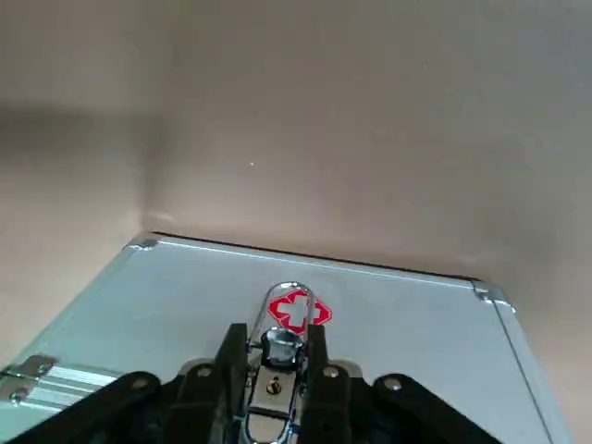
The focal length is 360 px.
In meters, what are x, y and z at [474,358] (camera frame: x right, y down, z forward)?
(0.085, 0.063, 0.170)

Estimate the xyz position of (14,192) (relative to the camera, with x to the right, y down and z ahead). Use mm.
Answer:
(-205, -25, 257)

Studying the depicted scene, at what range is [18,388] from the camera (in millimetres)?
149

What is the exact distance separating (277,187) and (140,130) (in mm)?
89

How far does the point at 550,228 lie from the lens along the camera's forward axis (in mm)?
202

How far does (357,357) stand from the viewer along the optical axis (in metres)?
0.168

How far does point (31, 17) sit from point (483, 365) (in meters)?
0.290

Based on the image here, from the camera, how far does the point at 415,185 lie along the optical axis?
203 mm

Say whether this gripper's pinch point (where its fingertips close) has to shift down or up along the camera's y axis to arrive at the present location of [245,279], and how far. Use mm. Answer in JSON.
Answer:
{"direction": "up", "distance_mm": 20}

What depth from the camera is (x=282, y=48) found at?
6.99 inches

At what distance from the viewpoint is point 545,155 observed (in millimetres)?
182

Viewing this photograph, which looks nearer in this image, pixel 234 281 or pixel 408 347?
pixel 408 347

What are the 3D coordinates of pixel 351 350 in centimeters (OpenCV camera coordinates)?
(2.6, 5.9, 17.1)

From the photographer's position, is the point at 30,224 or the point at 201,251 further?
the point at 30,224

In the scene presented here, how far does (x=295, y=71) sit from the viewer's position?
18.2cm

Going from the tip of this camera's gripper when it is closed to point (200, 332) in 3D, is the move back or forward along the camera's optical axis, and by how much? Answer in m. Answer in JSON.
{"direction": "forward", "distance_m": 0.020}

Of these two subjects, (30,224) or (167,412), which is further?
(30,224)

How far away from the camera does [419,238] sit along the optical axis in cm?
22.0

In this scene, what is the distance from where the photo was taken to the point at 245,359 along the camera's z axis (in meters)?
0.142

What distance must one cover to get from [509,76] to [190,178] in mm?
181

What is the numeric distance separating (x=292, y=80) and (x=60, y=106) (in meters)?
0.144

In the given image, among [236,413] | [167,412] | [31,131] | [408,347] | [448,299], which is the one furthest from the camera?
[31,131]

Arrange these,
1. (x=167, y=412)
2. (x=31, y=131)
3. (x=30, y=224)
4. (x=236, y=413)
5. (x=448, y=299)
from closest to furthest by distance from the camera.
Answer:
(x=167, y=412) → (x=236, y=413) → (x=448, y=299) → (x=31, y=131) → (x=30, y=224)

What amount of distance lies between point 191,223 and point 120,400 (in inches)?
6.23

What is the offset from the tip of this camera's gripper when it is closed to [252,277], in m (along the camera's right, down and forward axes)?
(-0.019, -0.021, 0.056)

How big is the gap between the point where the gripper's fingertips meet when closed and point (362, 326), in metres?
0.050

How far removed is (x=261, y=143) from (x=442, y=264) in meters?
0.135
